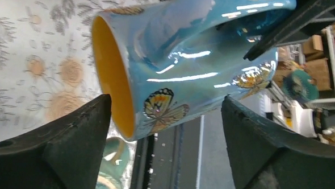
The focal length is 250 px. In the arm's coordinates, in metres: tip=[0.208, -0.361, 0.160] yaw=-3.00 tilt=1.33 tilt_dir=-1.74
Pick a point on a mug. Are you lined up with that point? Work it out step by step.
Mug: pixel (182, 58)
Going straight down, the gripper lands at: (164, 100)
Offset right in the picture ≈ -0.022 m (measured in the arm's xy plane; from this camera angle, the point appears right of the landing spot)
Offset up in the picture ≈ 0.014 m
Picture right, in the arm's axes = (cos(yaw), sin(yaw)) = (cos(-3.00), sin(-3.00)) = (-0.990, -0.141)
Picture up, in the arm's axes = (-sin(yaw), cos(yaw)) = (0.141, -0.990)
Move = offset right × picture right + offset up × picture up = -0.022 × (-0.990, -0.141) + 0.014 × (0.141, -0.990) = (0.024, -0.011) m
Target = tip + move = (0.208, -0.361) + (0.024, -0.011) = (0.232, -0.372) m
Length of the move = √(0.024² + (-0.011)²) = 0.026 m
Lined up (within 0.02 m)? 0.026 ≥ 0.02, so no
